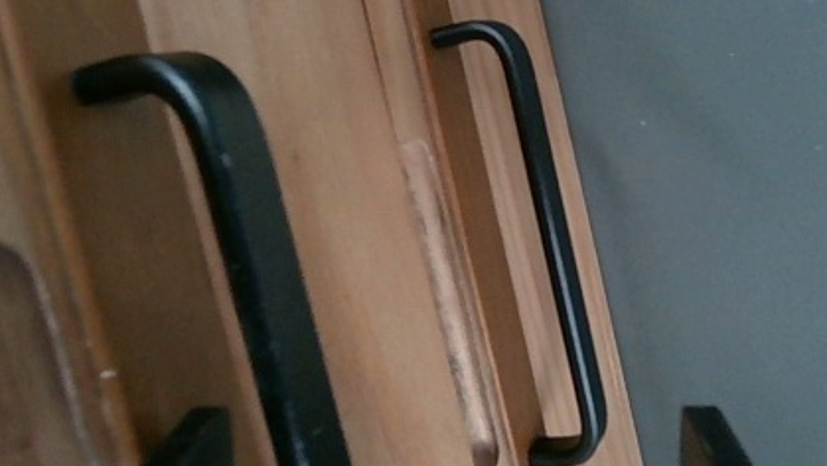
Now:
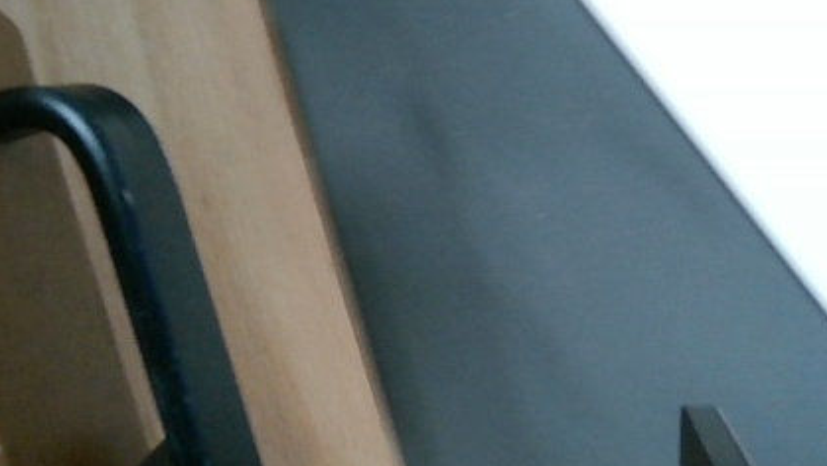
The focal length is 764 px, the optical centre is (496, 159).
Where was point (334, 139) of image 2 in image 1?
[601, 56]
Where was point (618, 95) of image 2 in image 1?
out of view
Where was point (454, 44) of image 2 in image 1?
out of view
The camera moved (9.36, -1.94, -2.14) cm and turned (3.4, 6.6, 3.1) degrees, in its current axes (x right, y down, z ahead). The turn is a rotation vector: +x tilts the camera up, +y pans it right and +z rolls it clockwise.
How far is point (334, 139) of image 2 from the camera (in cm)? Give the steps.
Same point in image 1: (601, 56)
Lens distortion: small
Corrected for the turn = (601, 56) rotated by (-3.4, -6.6, -3.1) degrees = (508, 99)
Parallax in x = 508 − 334 = 174 px
Pixels from centre = 508 − 496 = 12 px
Depth = (focal length × move right − pixels from centre × move ahead) ÷ parallax = (764 × 9.36 − 12 × (-2.14)) ÷ 174 = (7151.04 − (-25.68)) ÷ 174 = 7176.72 ÷ 174 = 41.2 cm
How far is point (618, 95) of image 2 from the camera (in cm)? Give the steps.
Same point in image 1: out of view, so can't triangulate
Depth ≈ 36.5 cm
